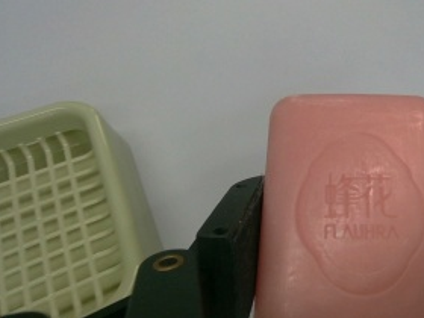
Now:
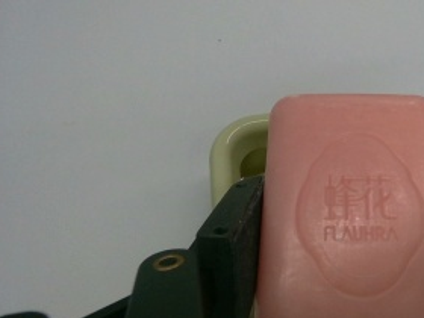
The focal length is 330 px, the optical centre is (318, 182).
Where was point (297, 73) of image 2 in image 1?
[42, 91]
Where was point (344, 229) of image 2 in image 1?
moved
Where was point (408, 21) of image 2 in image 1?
[156, 27]
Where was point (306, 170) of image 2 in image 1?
moved
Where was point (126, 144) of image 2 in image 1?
out of view
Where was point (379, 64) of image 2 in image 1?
[124, 69]
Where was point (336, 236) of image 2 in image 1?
moved
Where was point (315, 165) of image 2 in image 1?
moved
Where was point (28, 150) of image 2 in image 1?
out of view
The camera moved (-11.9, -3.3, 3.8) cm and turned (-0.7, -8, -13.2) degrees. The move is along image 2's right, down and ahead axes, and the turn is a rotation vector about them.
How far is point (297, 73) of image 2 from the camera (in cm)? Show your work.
Same point in image 1: (42, 91)
Lens distortion: small
Without the rotation = (42, 91) rotated by (0.7, 8, 13.2) degrees = (136, 45)
Shift in x = 136 - 297 = -161 px
Pixels from centre = 136 - 318 = -182 px
Depth = (focal length * move right - pixels from centre * move ahead) / shift = (330 * (-11.9) - (-182) * 3.8) / (-161) = (-3927 - (-691.6)) / (-161) = -3235.4 / (-161) = 20.1 cm
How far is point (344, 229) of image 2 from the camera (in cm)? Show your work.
Same point in image 1: it moved, so can't triangulate
Depth by eye ≈ 7.2 cm
